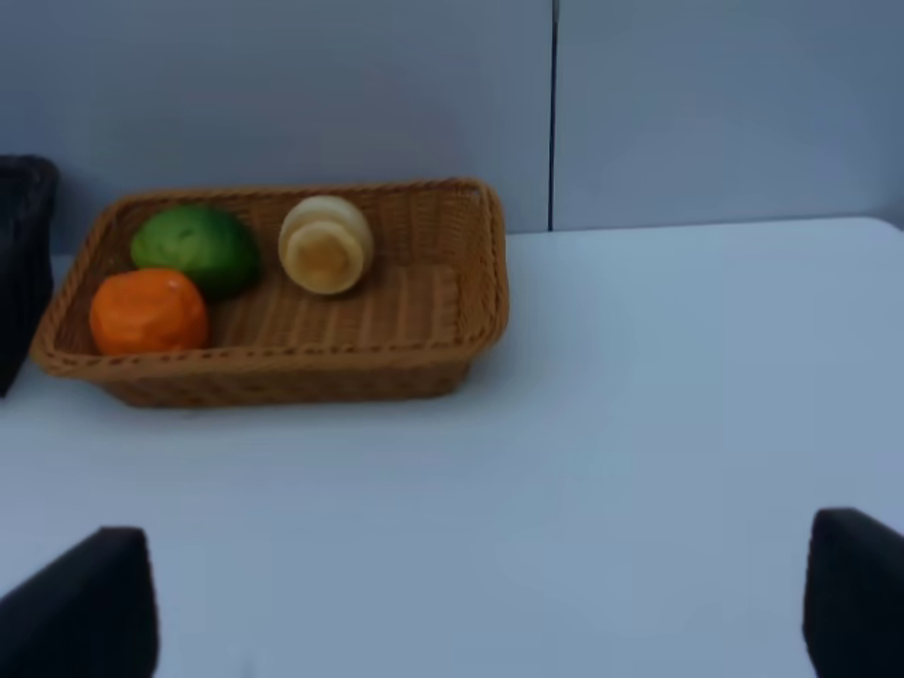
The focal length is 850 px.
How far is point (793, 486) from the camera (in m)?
0.499
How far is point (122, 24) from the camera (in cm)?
59.9
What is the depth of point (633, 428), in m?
0.540
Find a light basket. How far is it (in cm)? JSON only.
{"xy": [284, 373], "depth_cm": 51.7}
